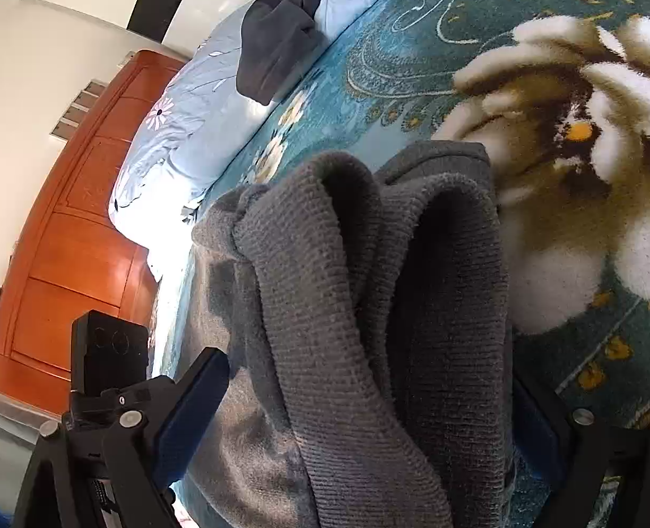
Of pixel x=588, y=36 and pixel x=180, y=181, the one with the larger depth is pixel x=180, y=181.
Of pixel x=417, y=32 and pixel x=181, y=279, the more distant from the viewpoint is pixel x=181, y=279.
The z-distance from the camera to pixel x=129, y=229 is 890 mm.
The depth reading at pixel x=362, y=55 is 276 mm.
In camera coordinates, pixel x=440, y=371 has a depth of 77 mm.
